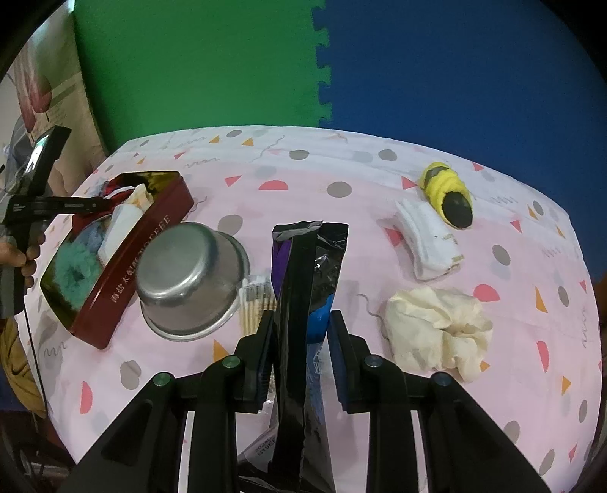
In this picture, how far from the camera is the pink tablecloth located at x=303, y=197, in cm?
About 27.6 centimeters

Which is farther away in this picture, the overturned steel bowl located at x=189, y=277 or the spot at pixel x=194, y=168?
The spot at pixel x=194, y=168

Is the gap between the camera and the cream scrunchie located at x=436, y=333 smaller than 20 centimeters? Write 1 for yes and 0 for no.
1

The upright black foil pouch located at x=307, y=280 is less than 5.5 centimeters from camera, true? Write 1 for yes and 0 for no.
0

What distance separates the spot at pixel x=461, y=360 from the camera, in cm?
About 13.1 centimeters

